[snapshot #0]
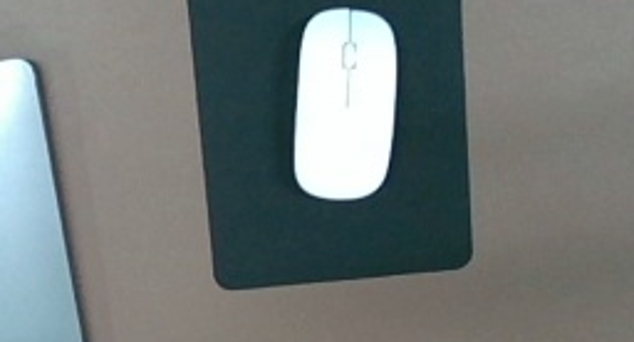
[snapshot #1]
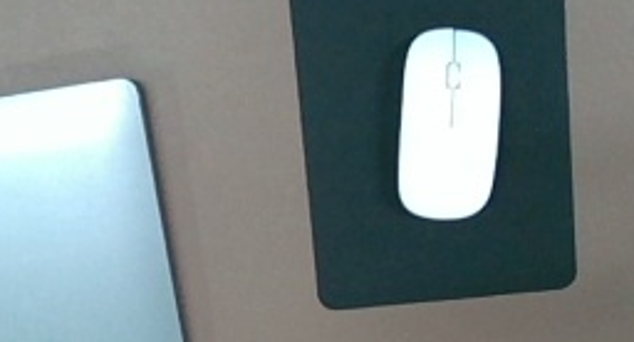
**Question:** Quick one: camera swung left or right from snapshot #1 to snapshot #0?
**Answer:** right

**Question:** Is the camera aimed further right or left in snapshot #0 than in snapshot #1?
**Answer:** right

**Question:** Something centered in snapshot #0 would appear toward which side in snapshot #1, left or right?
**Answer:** right

